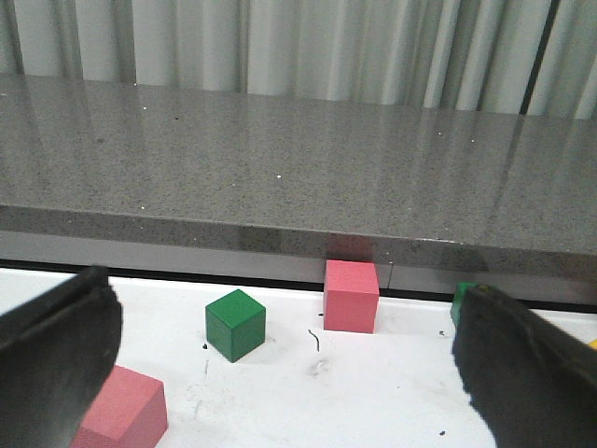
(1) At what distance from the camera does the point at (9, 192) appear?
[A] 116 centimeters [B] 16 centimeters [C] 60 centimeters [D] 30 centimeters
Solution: [C]
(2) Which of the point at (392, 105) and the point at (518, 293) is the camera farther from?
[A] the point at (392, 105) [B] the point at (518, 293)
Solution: [A]
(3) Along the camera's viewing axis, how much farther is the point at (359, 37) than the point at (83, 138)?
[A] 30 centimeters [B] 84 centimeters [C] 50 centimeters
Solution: [A]
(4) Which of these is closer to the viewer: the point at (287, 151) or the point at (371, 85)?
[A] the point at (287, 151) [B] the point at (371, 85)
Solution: [A]
